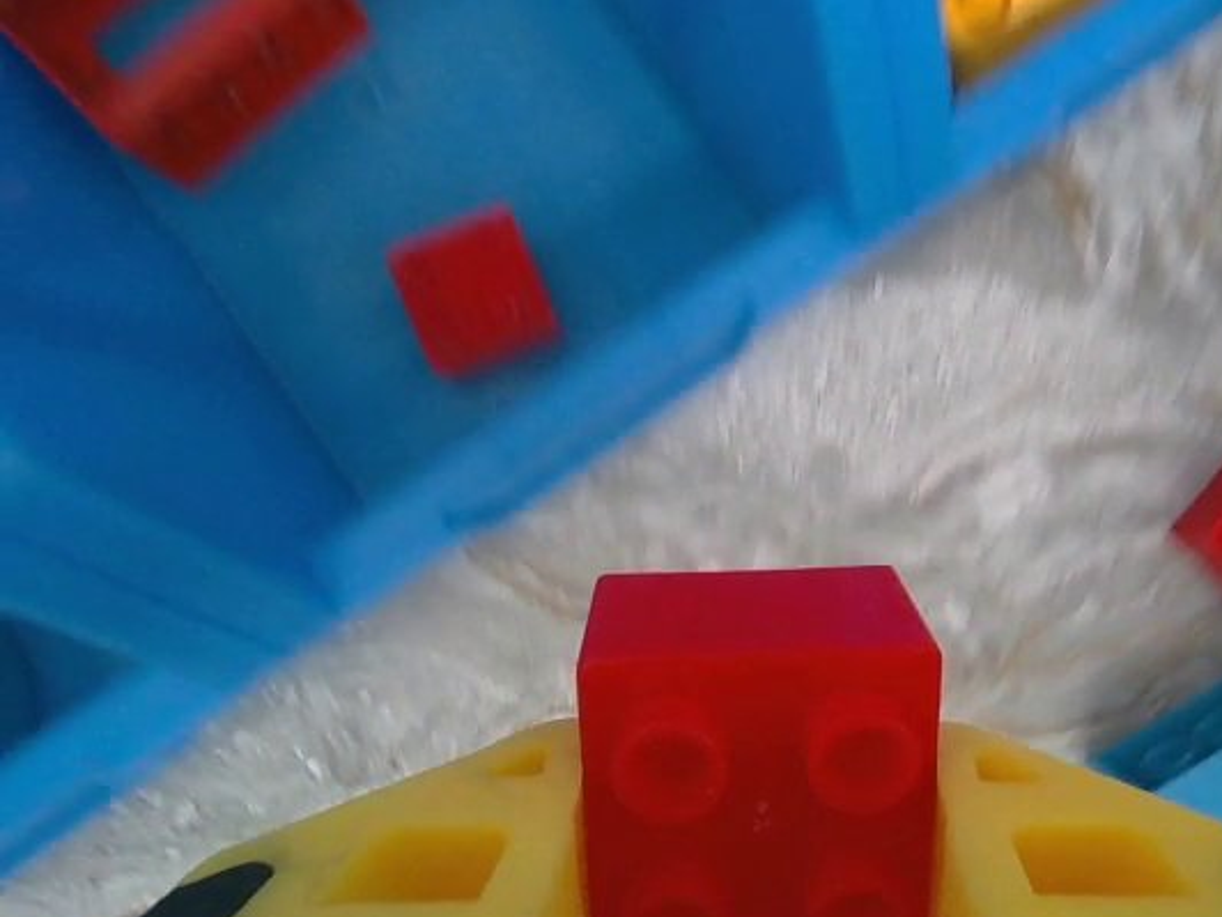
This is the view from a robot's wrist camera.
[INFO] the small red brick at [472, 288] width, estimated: 1.2 inches
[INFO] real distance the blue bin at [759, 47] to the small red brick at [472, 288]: 3.5 inches
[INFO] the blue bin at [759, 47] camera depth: 6.5 inches
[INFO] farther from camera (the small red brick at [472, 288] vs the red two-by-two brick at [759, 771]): the small red brick
